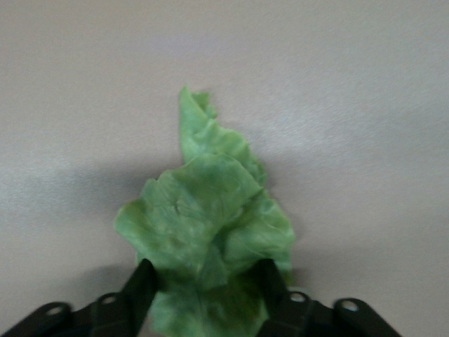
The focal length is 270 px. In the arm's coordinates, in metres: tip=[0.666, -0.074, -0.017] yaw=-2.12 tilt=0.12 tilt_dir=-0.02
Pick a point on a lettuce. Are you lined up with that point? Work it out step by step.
Lettuce: at (205, 220)
Spot straight below the gripper: (208, 268)
Error right in the picture ~ 0.003 m
Error up in the picture ~ 0.035 m
Picture right, in the arm's axes = (cos(yaw), sin(yaw)) = (cos(-2.12), sin(-2.12)) = (-0.522, -0.853)
Picture up, in the arm's axes = (-sin(yaw), cos(yaw)) = (0.853, -0.522)
Move = error right * picture right + error up * picture up = 0.003 * (-0.522, -0.853) + 0.035 * (0.853, -0.522) = (0.028, -0.021) m
Target = tip + move = (0.666, -0.074) + (0.028, -0.021) = (0.694, -0.095) m
Distance to move = sqrt(0.028**2 + (-0.021)**2) = 0.035 m
Lined up (within 0.02 m)? 0.035 >= 0.02, so no
